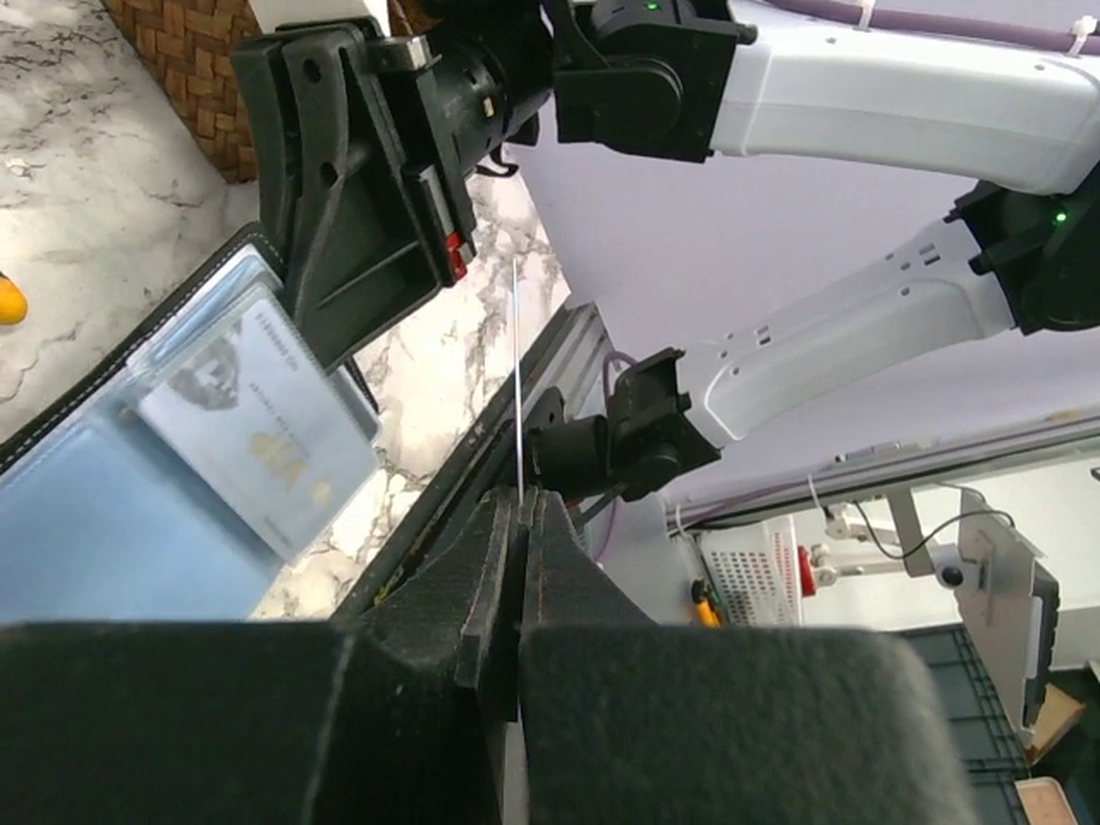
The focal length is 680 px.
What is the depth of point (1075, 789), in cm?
220.3
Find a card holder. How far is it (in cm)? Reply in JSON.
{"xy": [78, 516], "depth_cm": 19.4}
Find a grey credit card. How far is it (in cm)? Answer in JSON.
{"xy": [258, 423], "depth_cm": 22.3}
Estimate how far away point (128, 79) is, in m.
0.286
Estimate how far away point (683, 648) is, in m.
0.033
